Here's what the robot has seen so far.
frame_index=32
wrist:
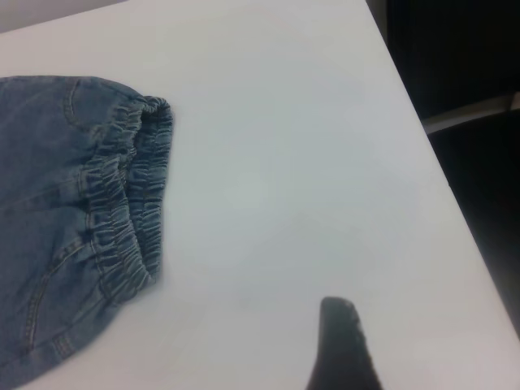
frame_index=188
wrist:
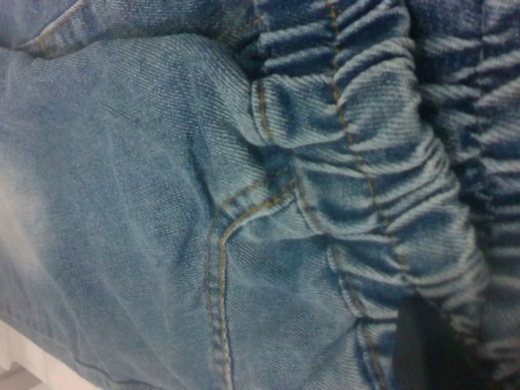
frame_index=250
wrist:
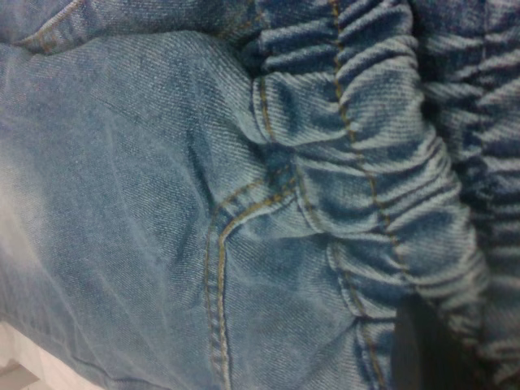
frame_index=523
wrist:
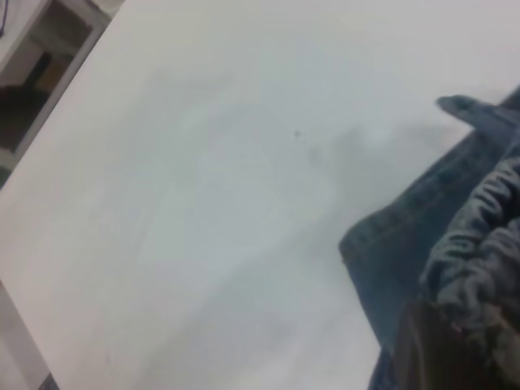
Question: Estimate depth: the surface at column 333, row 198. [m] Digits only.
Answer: 0.379

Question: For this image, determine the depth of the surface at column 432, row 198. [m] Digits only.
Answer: 0.315

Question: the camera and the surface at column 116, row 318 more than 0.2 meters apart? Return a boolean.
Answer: true

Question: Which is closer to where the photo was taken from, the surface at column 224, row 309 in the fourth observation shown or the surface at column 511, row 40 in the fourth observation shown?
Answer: surface at column 511, row 40 in the fourth observation shown

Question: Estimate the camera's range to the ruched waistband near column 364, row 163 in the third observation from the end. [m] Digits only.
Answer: 0.110

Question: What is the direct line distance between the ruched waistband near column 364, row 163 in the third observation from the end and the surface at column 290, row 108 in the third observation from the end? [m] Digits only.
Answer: 0.023

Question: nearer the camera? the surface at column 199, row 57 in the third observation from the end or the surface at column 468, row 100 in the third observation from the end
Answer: surface at column 468, row 100 in the third observation from the end

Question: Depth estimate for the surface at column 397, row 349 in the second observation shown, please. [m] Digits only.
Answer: 0.116

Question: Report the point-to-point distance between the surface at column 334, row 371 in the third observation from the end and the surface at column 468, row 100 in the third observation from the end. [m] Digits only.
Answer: 0.085

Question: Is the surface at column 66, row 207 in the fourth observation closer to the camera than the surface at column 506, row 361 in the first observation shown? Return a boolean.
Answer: false

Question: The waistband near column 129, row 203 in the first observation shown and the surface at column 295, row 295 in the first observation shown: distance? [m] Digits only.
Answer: 0.192

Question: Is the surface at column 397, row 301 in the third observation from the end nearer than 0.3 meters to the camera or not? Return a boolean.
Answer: true

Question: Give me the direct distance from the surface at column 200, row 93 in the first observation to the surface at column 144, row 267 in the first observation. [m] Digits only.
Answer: 0.220

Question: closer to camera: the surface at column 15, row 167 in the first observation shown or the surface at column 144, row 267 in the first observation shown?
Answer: surface at column 144, row 267 in the first observation shown

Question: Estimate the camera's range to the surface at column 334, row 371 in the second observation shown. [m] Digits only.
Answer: 0.144

